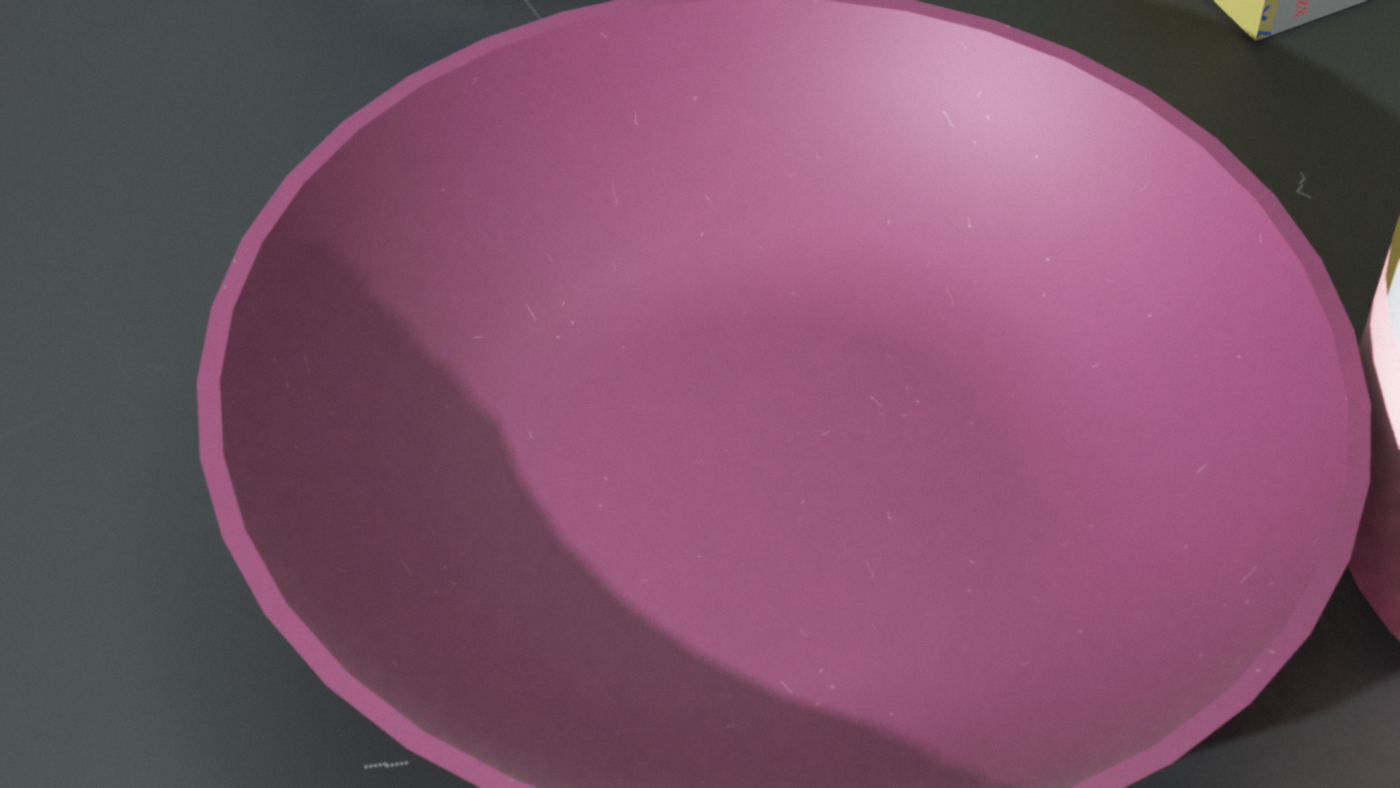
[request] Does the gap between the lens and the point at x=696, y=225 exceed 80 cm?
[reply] no
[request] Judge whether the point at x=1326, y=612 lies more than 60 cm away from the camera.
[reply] no
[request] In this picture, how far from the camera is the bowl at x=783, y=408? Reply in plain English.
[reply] Roughly 36.7 cm from the viewpoint.
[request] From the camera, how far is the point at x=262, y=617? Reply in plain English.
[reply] Around 34.5 cm.
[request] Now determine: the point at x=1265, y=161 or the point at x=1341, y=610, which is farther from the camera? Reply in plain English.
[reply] The point at x=1265, y=161.
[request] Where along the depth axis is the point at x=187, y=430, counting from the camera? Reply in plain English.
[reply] Its depth is about 36.8 cm.
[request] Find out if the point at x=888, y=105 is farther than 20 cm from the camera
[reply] yes
